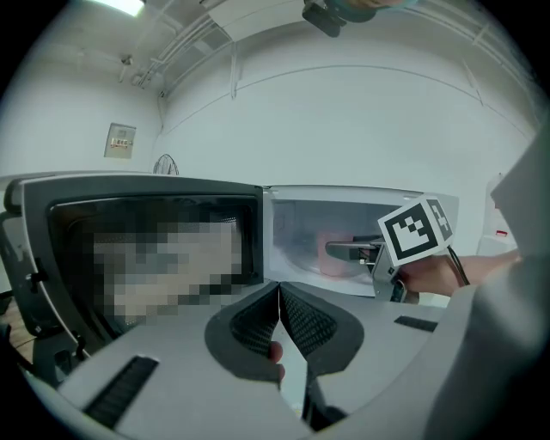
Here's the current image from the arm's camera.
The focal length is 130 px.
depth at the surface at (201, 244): 18 centimeters
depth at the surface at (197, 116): 116 centimeters
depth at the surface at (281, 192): 27 centimeters
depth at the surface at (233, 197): 21 centimeters
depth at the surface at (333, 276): 28 centimeters
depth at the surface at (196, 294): 17 centimeters
